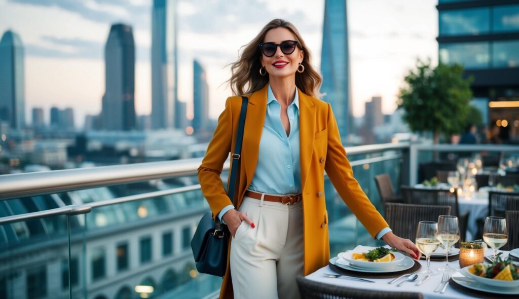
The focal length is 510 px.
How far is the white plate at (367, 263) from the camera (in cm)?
192.7
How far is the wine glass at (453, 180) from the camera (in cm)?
540.2
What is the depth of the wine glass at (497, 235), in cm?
210.4
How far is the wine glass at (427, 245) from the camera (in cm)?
195.6
